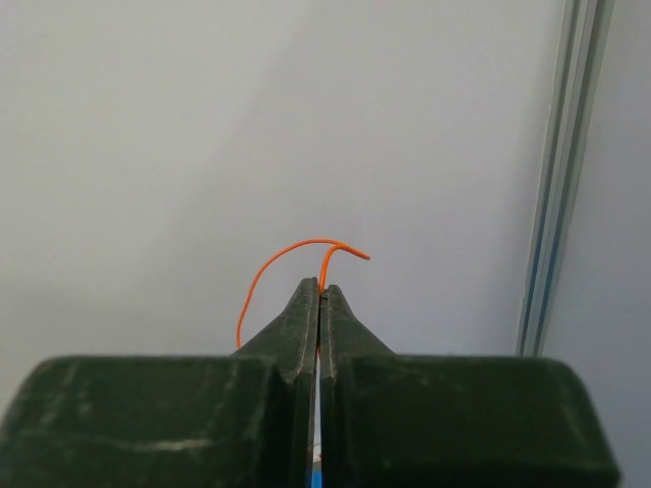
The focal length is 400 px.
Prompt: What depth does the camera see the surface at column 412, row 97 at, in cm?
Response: 42.2 centimetres

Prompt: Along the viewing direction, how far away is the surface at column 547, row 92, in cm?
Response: 44.6 centimetres

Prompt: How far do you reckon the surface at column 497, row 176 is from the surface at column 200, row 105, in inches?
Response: 14.0 inches

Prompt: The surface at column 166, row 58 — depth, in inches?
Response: 14.2 inches

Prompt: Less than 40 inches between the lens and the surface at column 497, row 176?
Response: yes

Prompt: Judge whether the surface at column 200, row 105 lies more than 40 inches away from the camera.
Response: no

